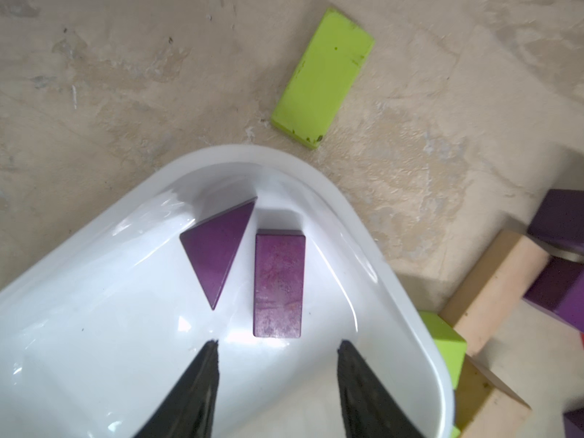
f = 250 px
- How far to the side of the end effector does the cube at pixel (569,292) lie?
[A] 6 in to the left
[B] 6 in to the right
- B
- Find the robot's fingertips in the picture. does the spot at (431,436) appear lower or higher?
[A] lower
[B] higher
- A
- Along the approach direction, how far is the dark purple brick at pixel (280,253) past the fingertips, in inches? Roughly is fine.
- 2 in
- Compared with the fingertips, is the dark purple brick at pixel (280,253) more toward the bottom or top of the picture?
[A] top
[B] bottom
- A
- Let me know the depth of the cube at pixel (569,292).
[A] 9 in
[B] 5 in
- B
